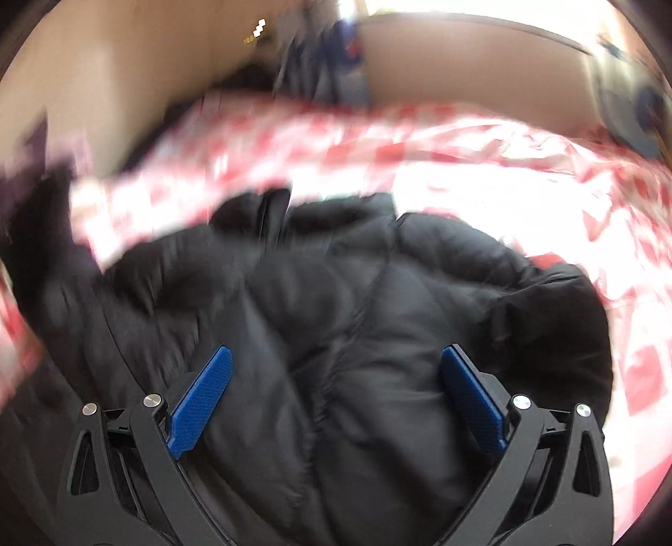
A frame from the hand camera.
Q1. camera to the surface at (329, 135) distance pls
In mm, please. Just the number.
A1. 496

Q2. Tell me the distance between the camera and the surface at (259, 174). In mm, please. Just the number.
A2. 463

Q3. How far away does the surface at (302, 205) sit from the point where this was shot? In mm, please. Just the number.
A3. 274

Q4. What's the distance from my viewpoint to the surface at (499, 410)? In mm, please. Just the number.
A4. 62

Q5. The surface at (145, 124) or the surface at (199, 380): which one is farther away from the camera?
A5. surface at (145, 124)

